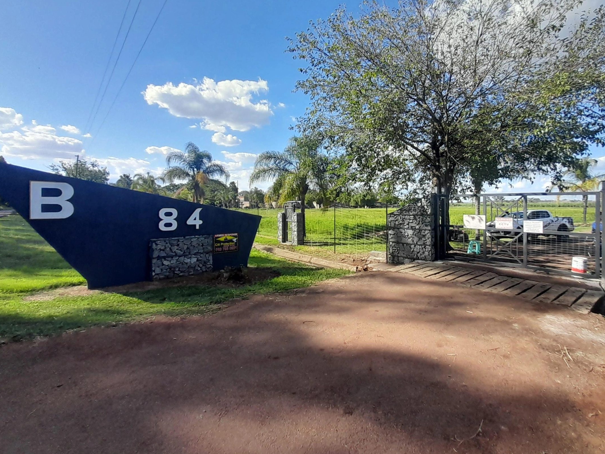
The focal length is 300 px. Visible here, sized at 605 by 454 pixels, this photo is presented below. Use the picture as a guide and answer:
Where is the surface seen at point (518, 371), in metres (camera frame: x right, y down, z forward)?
(2.37, 1.57, 3.26)

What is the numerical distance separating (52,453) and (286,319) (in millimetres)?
3017

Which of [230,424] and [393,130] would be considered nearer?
[230,424]

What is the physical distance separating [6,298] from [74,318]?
249 cm

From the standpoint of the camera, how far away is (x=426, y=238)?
913 cm

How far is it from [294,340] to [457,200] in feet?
25.8

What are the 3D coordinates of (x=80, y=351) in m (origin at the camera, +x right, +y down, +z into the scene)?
(-2.79, 1.55, 4.02)

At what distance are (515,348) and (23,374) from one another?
5.71m

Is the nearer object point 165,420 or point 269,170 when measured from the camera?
point 165,420

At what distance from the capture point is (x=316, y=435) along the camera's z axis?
2.43 m

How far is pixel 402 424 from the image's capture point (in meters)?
2.53

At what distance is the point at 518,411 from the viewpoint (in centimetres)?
265

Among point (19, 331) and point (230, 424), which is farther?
point (19, 331)

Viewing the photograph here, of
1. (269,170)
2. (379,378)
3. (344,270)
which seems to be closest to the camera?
(379,378)

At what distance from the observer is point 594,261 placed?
9.22 m

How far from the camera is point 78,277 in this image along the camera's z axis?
8.09m

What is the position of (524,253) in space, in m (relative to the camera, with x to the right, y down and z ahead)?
(5.92, 0.70, 7.73)

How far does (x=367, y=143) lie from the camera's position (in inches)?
410

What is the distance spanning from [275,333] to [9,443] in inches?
105

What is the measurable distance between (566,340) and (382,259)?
6444 mm

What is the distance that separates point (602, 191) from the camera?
20.4 feet

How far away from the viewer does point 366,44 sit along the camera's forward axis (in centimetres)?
988

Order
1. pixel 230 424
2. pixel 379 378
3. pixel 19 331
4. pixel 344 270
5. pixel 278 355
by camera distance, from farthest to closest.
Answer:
pixel 344 270 > pixel 19 331 > pixel 278 355 > pixel 379 378 > pixel 230 424
